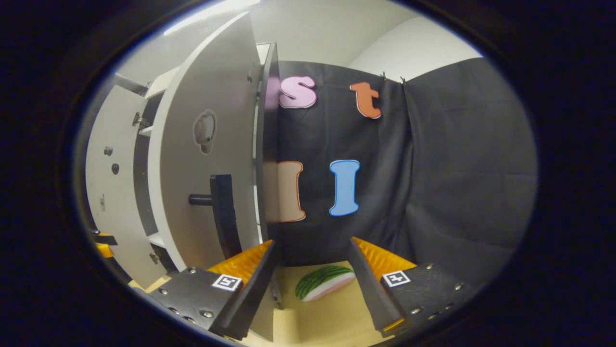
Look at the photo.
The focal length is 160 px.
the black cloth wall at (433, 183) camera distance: 62.9 cm.
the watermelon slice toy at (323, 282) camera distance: 47.8 cm.
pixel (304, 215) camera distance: 69.6 cm.
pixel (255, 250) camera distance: 11.6 cm.
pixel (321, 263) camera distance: 72.9 cm.
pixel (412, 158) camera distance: 77.5 cm.
